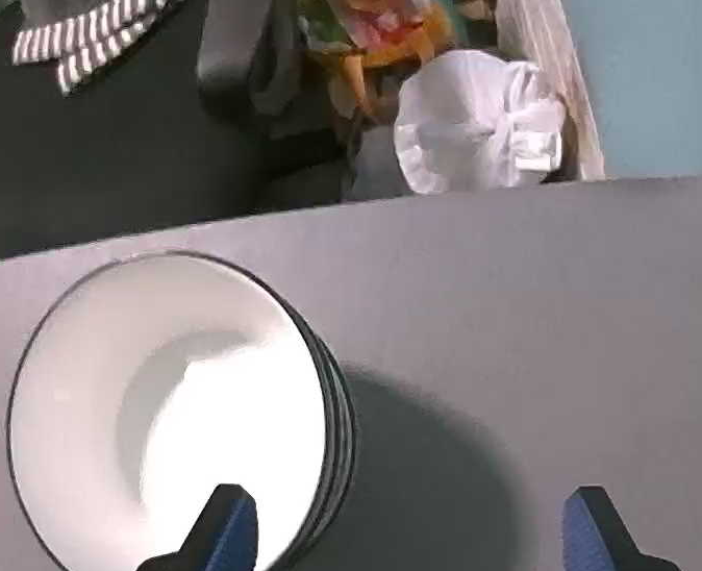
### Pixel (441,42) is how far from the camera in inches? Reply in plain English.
Depth: 30.7in.

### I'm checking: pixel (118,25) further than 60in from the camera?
no

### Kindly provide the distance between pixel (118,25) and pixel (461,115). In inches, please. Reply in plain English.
Around 15.4in.

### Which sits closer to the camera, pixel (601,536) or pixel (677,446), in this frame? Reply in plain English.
The closer one is pixel (601,536).

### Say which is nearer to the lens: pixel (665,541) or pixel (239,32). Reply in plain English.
Going with pixel (665,541).

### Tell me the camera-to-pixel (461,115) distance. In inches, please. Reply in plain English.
Maybe 26.6in.

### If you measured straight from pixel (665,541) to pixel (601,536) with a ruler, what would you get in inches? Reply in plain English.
I'd say 7.2in.

